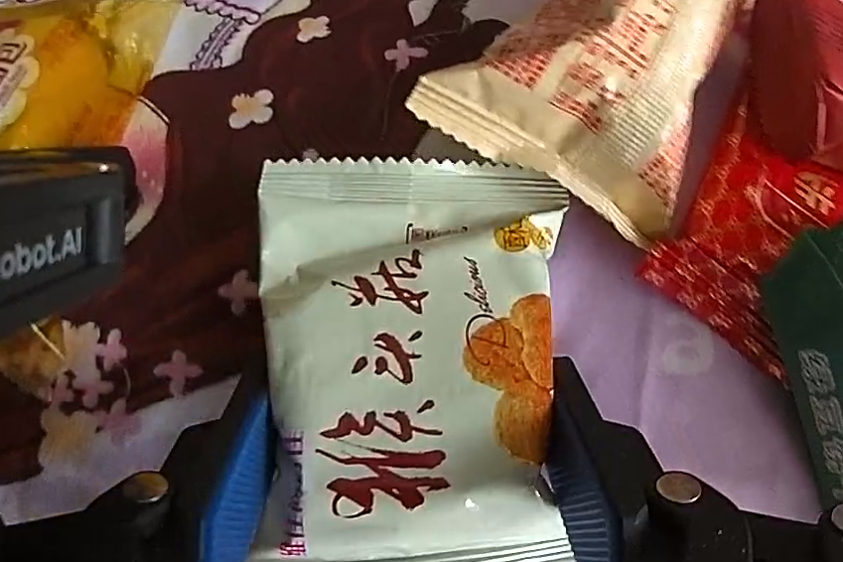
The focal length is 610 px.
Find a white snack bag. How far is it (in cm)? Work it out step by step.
Position in the image: (405, 307)
Edge pixels: (270, 376), (550, 388)
Span in the image = √((550 − 270)² + (388 − 376)²) = 280 px
Actual span ≈ 4.9 cm
Depth = focal length × actual span ÷ span in the image = 610 × 4.9 ÷ 280 = 10.7 cm
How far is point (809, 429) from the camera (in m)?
0.101
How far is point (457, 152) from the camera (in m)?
0.146
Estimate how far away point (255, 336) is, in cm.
12.9
